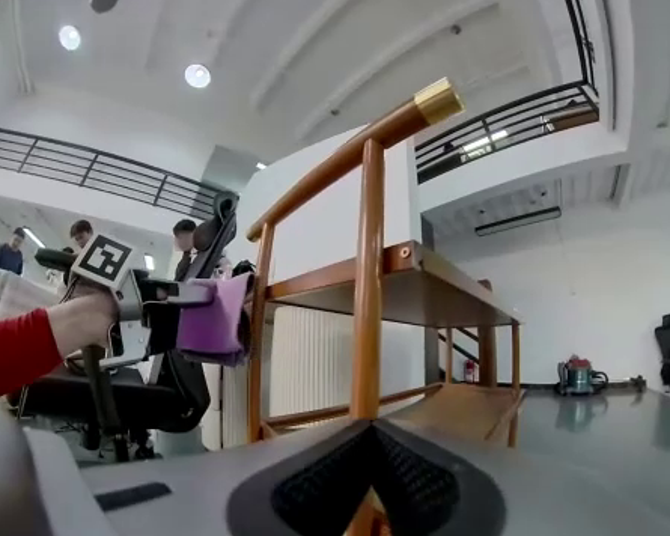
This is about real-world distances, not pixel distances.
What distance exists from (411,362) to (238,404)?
80.2 centimetres

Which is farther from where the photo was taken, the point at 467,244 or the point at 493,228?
the point at 467,244

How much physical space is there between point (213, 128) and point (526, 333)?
21.881 ft

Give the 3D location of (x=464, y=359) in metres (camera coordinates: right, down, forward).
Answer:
(1.786, 1.226, 2.639)

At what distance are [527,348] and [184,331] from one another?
329.9 centimetres

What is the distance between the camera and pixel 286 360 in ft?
1.89

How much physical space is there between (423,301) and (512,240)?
3.39 meters

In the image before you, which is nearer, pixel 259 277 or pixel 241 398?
pixel 259 277

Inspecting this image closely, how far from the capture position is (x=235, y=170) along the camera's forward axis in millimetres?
5542

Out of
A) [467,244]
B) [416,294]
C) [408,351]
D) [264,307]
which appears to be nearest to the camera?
[416,294]

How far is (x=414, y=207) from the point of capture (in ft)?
3.54

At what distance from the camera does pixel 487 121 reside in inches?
98.43

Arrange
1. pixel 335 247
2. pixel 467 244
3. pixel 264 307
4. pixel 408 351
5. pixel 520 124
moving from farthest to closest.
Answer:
1. pixel 467 244
2. pixel 520 124
3. pixel 335 247
4. pixel 408 351
5. pixel 264 307

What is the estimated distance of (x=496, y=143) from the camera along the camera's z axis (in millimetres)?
2189

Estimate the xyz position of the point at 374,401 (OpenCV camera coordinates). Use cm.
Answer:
(2.2, 7.8, 11.8)

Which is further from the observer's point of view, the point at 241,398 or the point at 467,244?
the point at 467,244

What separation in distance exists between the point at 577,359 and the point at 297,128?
22.910 ft

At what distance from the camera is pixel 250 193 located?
137.37 inches

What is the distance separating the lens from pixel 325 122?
17.211 feet

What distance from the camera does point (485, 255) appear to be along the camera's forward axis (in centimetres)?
292.0

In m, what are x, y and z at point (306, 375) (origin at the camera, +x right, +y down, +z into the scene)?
(-0.081, 0.275, 0.549)

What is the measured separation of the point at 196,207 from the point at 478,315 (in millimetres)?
4834

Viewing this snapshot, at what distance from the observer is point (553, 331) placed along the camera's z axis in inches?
75.32
